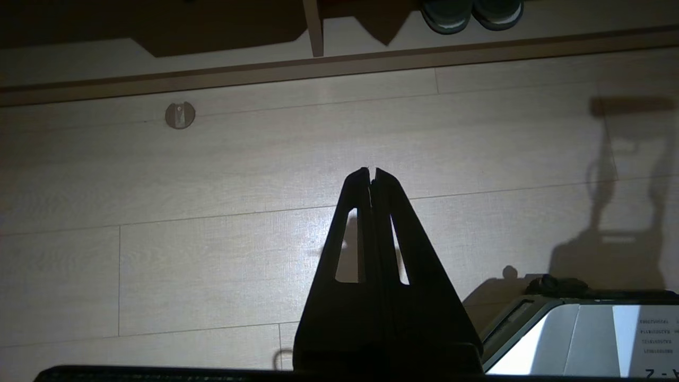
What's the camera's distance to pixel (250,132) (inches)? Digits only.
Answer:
26.0
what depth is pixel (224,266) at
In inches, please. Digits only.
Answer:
24.6
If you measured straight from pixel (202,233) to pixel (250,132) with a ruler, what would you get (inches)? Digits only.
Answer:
8.2
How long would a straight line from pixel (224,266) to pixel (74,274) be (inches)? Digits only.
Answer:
11.2
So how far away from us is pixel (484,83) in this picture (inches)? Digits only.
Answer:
25.9
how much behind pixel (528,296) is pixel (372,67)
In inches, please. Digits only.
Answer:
8.8
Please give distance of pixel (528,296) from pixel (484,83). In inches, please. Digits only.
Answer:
16.3
